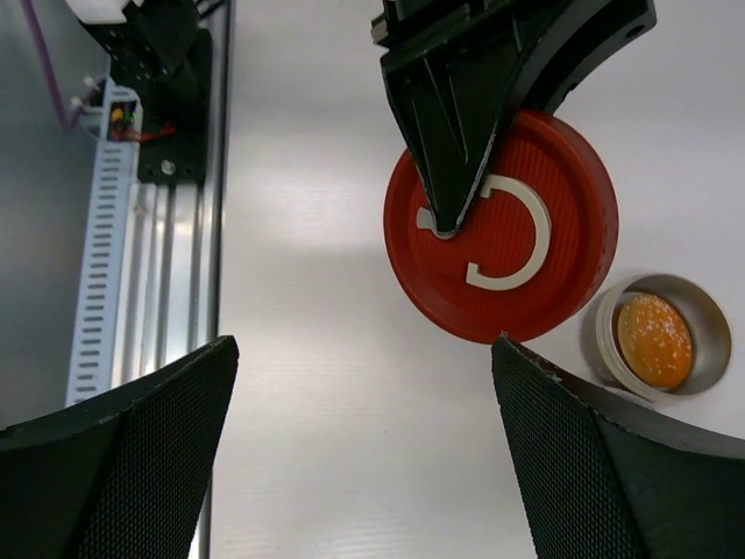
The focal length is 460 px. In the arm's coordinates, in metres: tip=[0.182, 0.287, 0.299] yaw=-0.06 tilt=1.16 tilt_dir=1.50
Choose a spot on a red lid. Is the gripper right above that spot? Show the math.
Red lid: at (550, 160)
Where the gripper would land: (349, 394)
Offset right in the picture ≈ 0.079 m
Offset up in the picture ≈ 0.082 m
Picture right, in the arm's axes = (cos(yaw), sin(yaw)) = (cos(-0.06), sin(-0.06)) = (0.998, -0.060)
Picture up, in the arm's axes = (-sin(yaw), cos(yaw)) = (0.060, 0.998)
Move = offset right × picture right + offset up × picture up = 0.079 × (0.998, -0.060) + 0.082 × (0.060, 0.998) = (0.084, 0.077) m
Goal = tip + move = (0.182, 0.287) + (0.084, 0.077) = (0.266, 0.364) m
Length of the move = √(0.084² + 0.077²) = 0.114 m
Lined up (within 0.02 m)? 0.114 ≥ 0.02, so no
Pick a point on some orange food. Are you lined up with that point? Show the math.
Orange food: at (653, 332)
Where the gripper would land: (349, 394)
Offset right in the picture ≈ 0.264 m
Offset up in the picture ≈ 0.051 m
Picture right, in the arm's axes = (cos(yaw), sin(yaw)) = (cos(-0.06), sin(-0.06)) = (0.998, -0.060)
Picture up, in the arm's axes = (-sin(yaw), cos(yaw)) = (0.060, 0.998)
Move = offset right × picture right + offset up × picture up = 0.264 × (0.998, -0.060) + 0.051 × (0.060, 0.998) = (0.267, 0.035) m
Goal = tip + move = (0.182, 0.287) + (0.267, 0.035) = (0.449, 0.322) m
Length of the move = √(0.267² + 0.035²) = 0.269 m
Lined up (within 0.02 m)? 0.269 ≥ 0.02, so no
